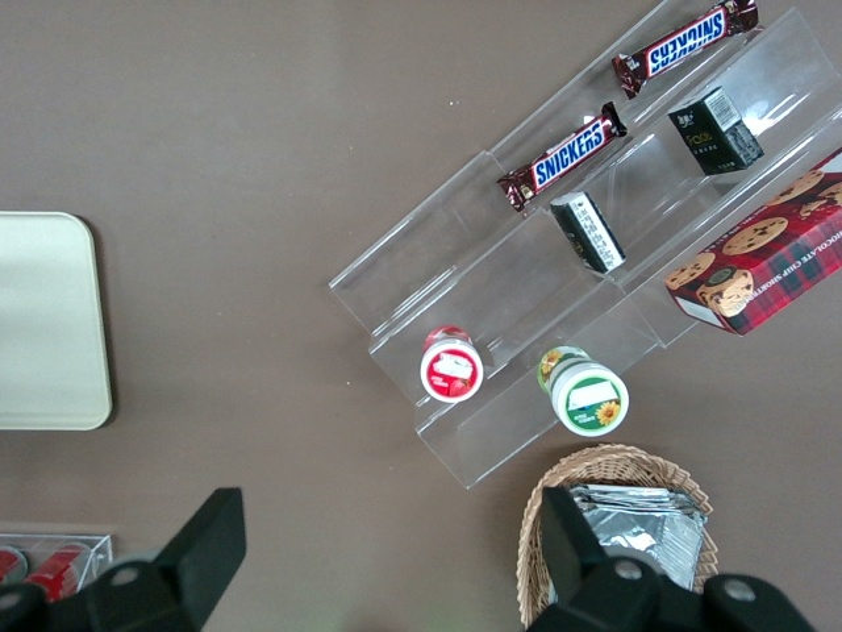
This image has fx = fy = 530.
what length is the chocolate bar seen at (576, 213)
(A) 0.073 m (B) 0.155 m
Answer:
A
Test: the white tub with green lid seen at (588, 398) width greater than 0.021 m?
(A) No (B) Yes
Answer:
B
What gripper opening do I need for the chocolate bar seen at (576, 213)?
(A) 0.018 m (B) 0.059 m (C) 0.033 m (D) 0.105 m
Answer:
C
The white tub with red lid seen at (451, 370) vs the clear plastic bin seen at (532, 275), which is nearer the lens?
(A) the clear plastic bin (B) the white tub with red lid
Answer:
B
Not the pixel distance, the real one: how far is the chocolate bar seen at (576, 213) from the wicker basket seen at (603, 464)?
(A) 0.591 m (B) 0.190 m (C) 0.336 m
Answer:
C
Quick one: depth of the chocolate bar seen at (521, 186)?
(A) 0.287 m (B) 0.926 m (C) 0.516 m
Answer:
C
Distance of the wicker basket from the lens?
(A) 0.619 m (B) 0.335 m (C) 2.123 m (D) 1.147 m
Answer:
A
